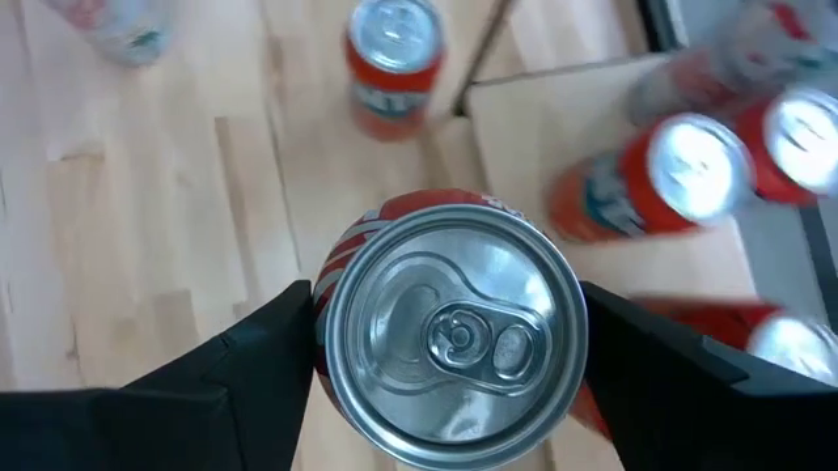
[request] Which way is the Red Bull can located at (773,46) from the fingertips, left or right, and how far? Roughly is fine. Reply in plain English.
[reply] That's 18 cm right.
[request] Measured only along the gripper's pointing direction, how far away from the fingertips is the Red Bull can located at (773,46)? Roughly is fine. Reply in plain English.
[reply] Something like 15 cm.
[request] For the next grasp on the large red can located at (394,41), shift left or shift right? Reply in plain English.
[reply] My answer: left.
[request] What advance is still needed to bring the fingertips level with the large red can located at (394,41)? Roughly is fine. Reply in plain English.
[reply] About 18 cm.
[request] Tool frame: the large red can located at (394,41)'s up/down offset from the tool axis? Roughly is fine. Reply in plain English.
[reply] Should be 7 cm up.
